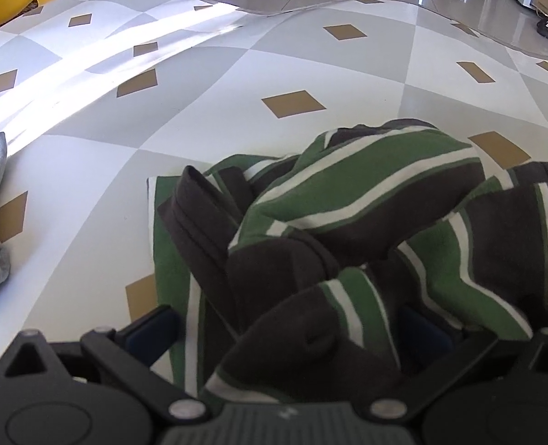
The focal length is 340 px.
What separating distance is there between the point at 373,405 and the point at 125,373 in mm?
57

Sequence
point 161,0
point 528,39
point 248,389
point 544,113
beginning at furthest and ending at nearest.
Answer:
point 528,39 → point 161,0 → point 544,113 → point 248,389

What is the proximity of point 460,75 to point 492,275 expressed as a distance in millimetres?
313

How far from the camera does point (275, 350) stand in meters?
0.098

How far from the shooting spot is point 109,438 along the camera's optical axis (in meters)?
0.047

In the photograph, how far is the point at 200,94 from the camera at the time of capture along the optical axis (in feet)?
0.944

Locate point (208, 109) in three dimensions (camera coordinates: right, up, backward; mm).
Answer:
(-55, 93, -267)

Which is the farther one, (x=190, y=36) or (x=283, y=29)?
(x=190, y=36)

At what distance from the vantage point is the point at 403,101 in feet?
0.911

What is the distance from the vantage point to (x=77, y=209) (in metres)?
0.207

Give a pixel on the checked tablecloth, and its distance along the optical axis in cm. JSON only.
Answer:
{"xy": [326, 65], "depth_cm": 31.8}

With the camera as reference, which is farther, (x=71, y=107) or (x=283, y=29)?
(x=283, y=29)

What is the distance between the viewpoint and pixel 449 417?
0.167 ft

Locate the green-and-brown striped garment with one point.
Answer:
(371, 206)

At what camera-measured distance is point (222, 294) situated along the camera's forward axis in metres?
0.137

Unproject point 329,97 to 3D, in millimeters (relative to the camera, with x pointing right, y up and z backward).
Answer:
(47, 108, -278)

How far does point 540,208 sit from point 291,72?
0.849ft

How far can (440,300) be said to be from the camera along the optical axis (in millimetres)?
107

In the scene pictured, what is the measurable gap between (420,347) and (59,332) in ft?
0.592
